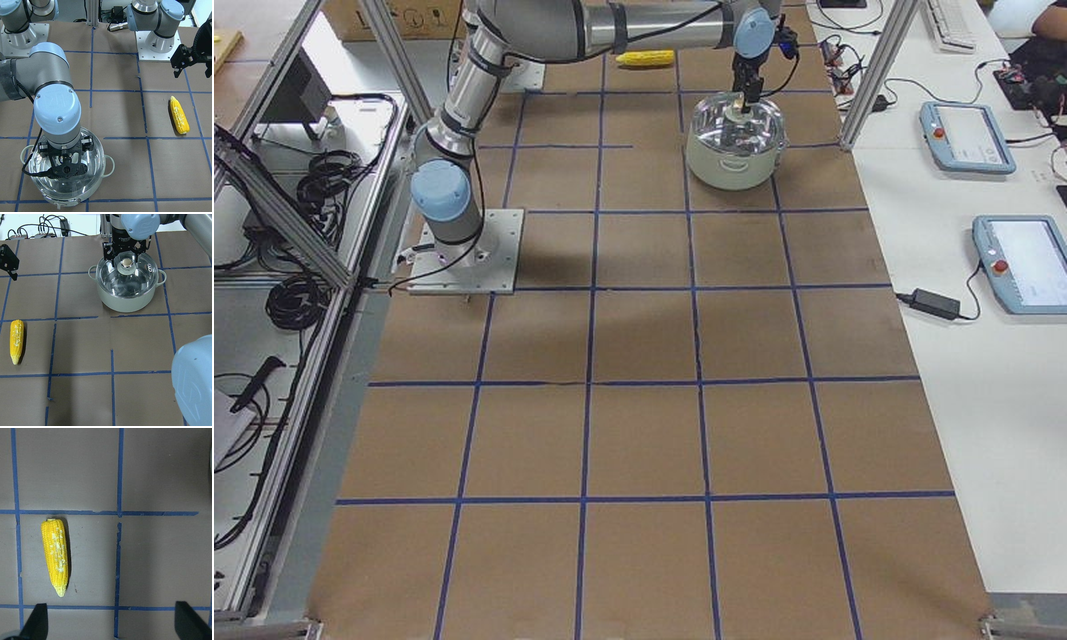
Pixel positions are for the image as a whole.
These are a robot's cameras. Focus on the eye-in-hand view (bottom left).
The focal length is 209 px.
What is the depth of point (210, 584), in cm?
51.4
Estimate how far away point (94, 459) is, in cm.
46.9
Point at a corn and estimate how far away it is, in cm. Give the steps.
Location: (55, 557)
Opposite edges: (51, 519), (62, 596)
Span in pixels = √((62 - 51)² + (596 - 519)²) = 78 px
Actual span ≈ 19.0 cm
Depth = focal length × actual span / span in pixels = 209 × 19.0 / 78 = 50.9 cm
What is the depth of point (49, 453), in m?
0.468
